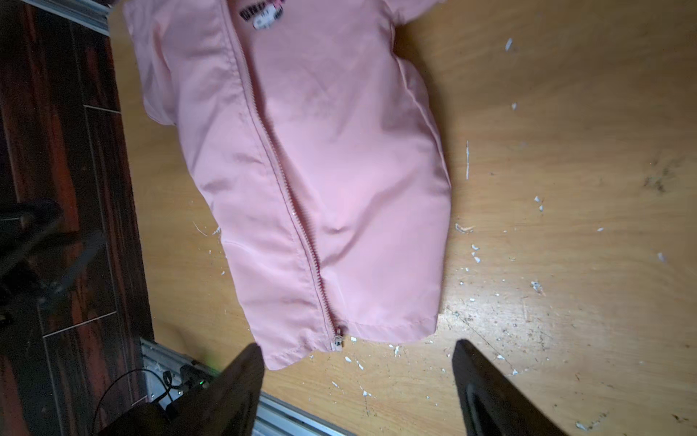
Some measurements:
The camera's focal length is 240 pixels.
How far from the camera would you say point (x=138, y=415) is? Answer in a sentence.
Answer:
The camera is separated from point (x=138, y=415) by 36.4 centimeters.
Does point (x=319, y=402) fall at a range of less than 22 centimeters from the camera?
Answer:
no
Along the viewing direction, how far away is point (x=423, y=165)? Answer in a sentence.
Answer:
In camera coordinates, point (x=423, y=165) has a depth of 20.7 centimeters.
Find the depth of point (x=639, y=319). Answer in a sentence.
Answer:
Point (x=639, y=319) appears at a camera distance of 17.5 centimeters.
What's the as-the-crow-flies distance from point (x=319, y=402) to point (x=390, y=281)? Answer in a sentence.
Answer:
distance from point (x=319, y=402) to point (x=390, y=281) is roughly 23.5 centimeters
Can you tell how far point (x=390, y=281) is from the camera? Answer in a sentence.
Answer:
The depth of point (x=390, y=281) is 23.1 centimeters.
